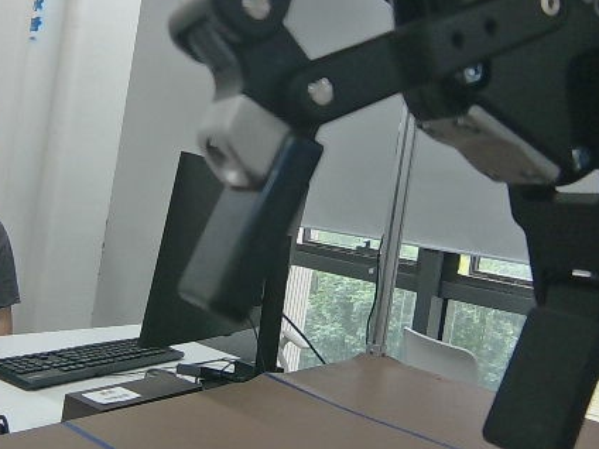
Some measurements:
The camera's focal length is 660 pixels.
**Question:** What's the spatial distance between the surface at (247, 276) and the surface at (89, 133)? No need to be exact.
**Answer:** The surface at (89, 133) lies at a distance from the surface at (247, 276) of about 94 inches.

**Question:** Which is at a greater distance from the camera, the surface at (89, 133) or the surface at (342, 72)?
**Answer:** Of the surface at (89, 133) and the surface at (342, 72), the one sitting further away is the surface at (89, 133).

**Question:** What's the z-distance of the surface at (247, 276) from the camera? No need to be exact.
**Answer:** The surface at (247, 276) is at a depth of 5 inches.

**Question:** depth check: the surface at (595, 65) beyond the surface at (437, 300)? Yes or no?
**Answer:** no

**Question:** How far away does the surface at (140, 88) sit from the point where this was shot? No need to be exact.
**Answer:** Along the camera's viewing axis, the surface at (140, 88) is 93 inches out.

